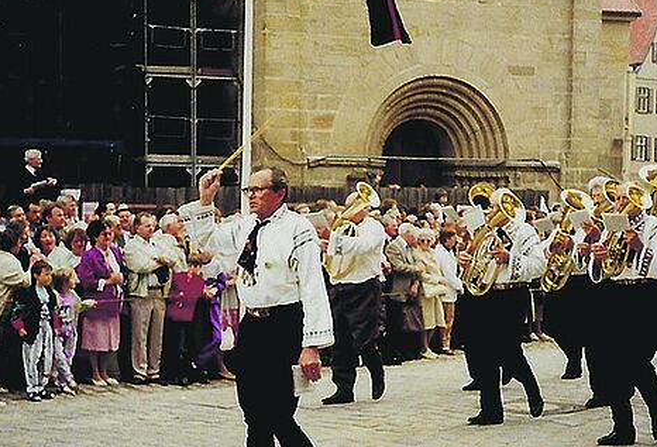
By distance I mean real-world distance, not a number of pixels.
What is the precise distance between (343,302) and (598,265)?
2737mm

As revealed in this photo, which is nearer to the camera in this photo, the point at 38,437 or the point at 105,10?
the point at 38,437

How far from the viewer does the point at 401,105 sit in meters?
24.9

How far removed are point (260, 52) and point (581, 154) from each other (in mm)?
7595

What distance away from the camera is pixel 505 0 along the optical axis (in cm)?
2538

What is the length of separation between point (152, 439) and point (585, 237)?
418 cm

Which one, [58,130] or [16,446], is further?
[58,130]

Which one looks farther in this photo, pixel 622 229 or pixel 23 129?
pixel 23 129

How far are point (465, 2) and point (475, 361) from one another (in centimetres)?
1591

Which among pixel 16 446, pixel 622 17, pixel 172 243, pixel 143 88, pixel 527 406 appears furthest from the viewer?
pixel 622 17

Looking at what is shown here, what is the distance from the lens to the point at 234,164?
78.9 ft

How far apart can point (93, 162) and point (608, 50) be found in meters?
11.8

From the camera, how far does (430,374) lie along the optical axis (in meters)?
13.3

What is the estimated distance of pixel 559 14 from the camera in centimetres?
2598

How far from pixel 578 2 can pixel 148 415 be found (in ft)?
59.0

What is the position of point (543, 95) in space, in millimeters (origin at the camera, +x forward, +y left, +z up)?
(25950, -4551, 2715)

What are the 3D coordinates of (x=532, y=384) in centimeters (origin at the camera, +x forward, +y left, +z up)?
(1021, -170, -134)

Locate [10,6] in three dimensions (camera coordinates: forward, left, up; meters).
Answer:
(23.48, 6.07, 4.14)

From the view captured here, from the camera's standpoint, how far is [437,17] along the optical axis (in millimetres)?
24647

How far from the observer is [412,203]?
23729 mm

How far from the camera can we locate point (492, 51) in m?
25.3

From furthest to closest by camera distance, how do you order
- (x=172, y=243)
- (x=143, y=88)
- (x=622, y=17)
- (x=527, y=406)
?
(x=622, y=17) > (x=143, y=88) > (x=172, y=243) > (x=527, y=406)

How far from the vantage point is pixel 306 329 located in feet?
21.7
